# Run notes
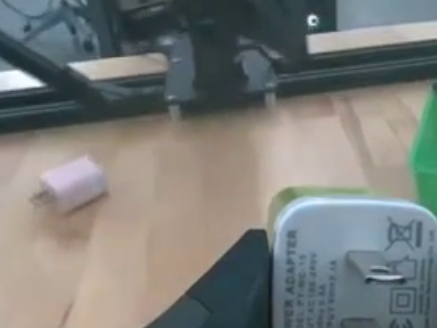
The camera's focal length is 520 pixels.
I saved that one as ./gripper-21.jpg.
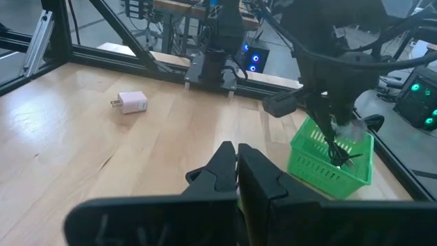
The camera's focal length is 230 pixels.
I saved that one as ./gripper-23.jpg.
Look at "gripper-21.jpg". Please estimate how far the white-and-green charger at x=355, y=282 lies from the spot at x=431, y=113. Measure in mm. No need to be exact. 376 mm.
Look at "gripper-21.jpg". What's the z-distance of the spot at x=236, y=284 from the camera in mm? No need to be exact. 77 mm.
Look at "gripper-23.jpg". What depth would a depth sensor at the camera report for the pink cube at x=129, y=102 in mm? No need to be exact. 403 mm.
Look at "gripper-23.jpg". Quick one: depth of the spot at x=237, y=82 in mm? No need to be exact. 571 mm.
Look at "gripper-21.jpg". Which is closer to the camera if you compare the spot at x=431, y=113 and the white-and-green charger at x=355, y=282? The white-and-green charger at x=355, y=282.
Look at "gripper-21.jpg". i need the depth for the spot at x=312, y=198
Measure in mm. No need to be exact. 92 mm.
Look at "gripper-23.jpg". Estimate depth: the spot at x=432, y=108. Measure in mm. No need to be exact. 2553 mm.
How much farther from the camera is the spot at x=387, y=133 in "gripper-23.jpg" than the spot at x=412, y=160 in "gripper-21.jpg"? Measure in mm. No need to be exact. 2073 mm.
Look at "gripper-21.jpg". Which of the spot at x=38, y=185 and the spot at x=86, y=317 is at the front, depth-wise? The spot at x=86, y=317.
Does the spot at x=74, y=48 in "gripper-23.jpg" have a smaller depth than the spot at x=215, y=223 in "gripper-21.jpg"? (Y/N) N.
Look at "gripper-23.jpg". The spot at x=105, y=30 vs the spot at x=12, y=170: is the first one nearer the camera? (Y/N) N.
